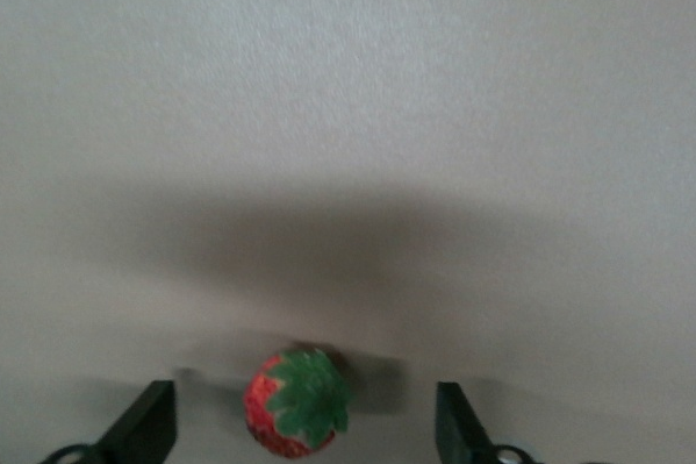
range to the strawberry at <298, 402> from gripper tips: 3.0 centimeters
